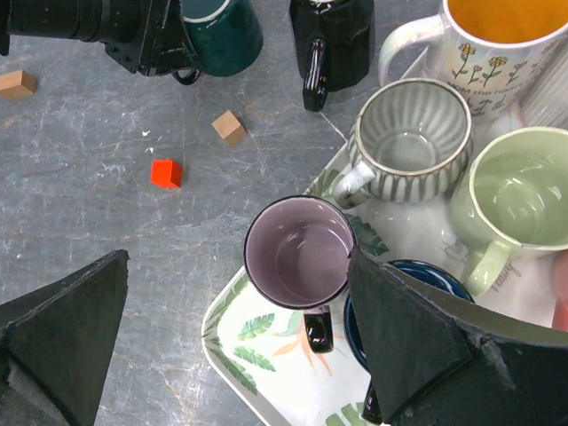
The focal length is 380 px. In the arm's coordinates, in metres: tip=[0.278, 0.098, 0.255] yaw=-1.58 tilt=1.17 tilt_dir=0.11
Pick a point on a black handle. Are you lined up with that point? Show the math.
Black handle: at (314, 90)
Spot straight below the gripper: (304, 291)
Offset right in the picture ~ 0.020 m
Offset up in the picture ~ 0.188 m
Picture right, in the arm's axes = (cos(yaw), sin(yaw)) = (cos(-1.58), sin(-1.58)) = (-0.009, -1.000)
Picture up, in the arm's axes = (-sin(yaw), cos(yaw)) = (1.000, -0.009)
Move = offset right * picture right + offset up * picture up = 0.020 * (-0.009, -1.000) + 0.188 * (1.000, -0.009) = (0.188, -0.022) m
Goal = tip + move = (0.278, 0.098) + (0.188, -0.022) = (0.466, 0.076) m
Length of the move = sqrt(0.188**2 + (-0.022)**2) = 0.189 m
Lined up (within 0.02 m)? 0.189 >= 0.02, so no
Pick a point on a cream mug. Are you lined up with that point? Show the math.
Cream mug: at (487, 59)
Spot straight below the gripper: (304, 291)
Offset right in the picture ~ 0.148 m
Offset up in the picture ~ 0.154 m
Picture right, in the arm's axes = (cos(yaw), sin(yaw)) = (cos(-1.58), sin(-1.58)) = (-0.009, -1.000)
Picture up, in the arm's axes = (-sin(yaw), cos(yaw)) = (1.000, -0.009)
Move = offset right * picture right + offset up * picture up = 0.148 * (-0.009, -1.000) + 0.154 * (1.000, -0.009) = (0.153, -0.149) m
Goal = tip + move = (0.278, 0.098) + (0.153, -0.149) = (0.431, -0.051) m
Length of the move = sqrt(0.153**2 + (-0.149)**2) = 0.214 m
Lined up (within 0.02 m)? 0.214 >= 0.02, so no
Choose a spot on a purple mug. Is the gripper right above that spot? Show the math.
Purple mug: at (299, 244)
Spot straight below the gripper: (304, 291)
Offset right in the picture ~ -0.005 m
Offset up in the picture ~ 0.046 m
Picture right, in the arm's axes = (cos(yaw), sin(yaw)) = (cos(-1.58), sin(-1.58)) = (-0.009, -1.000)
Picture up, in the arm's axes = (-sin(yaw), cos(yaw)) = (1.000, -0.009)
Move = offset right * picture right + offset up * picture up = -0.005 * (-0.009, -1.000) + 0.046 * (1.000, -0.009) = (0.046, 0.005) m
Goal = tip + move = (0.278, 0.098) + (0.046, 0.005) = (0.324, 0.103) m
Length of the move = sqrt(0.046**2 + 0.005**2) = 0.046 m
Lined up (within 0.02 m)? 0.046 >= 0.02, so no
